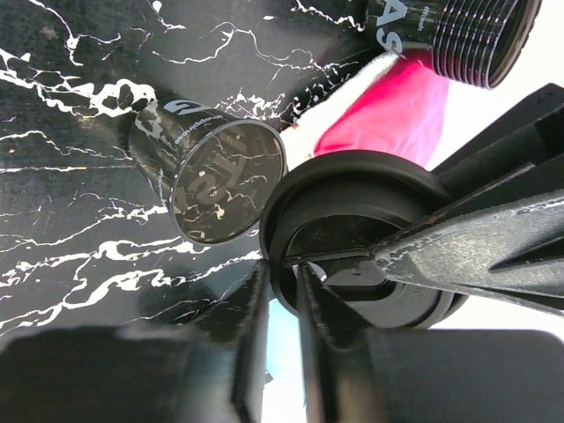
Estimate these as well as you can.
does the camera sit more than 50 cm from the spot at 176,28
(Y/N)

N

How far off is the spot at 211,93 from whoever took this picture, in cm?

28.1 cm

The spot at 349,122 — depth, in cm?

35.8 cm

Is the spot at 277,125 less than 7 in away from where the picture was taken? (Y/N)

N

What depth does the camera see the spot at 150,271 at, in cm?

33.3 cm

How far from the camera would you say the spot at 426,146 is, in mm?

512 mm

